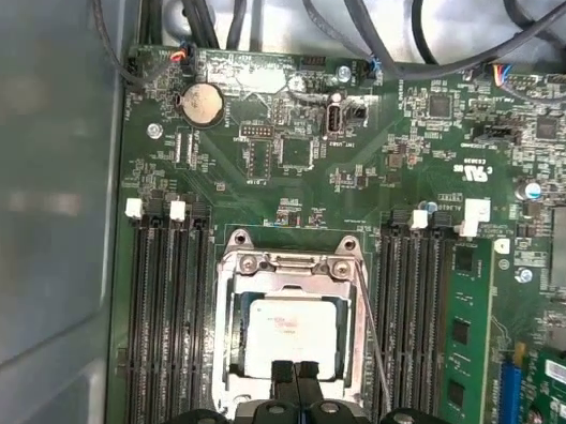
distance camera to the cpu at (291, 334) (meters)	0.208
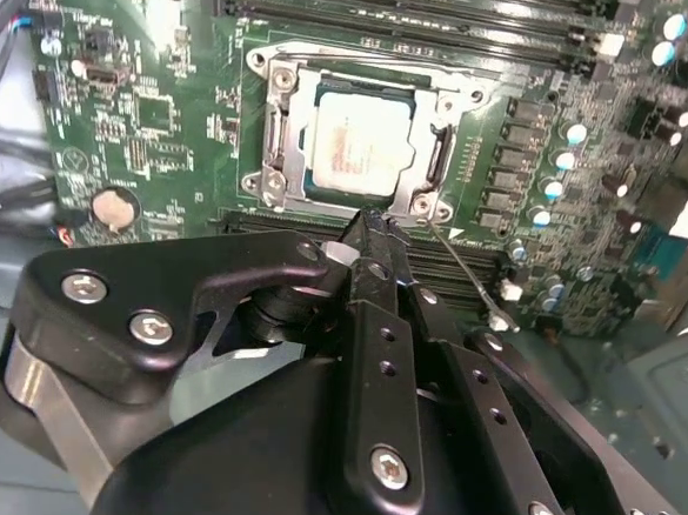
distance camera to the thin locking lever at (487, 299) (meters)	0.240
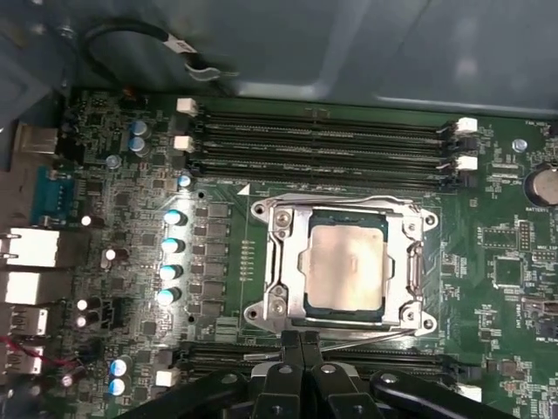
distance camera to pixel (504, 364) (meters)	0.184
